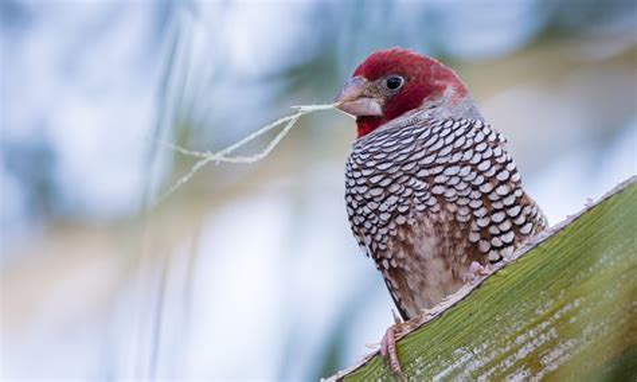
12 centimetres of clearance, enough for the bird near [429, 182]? yes
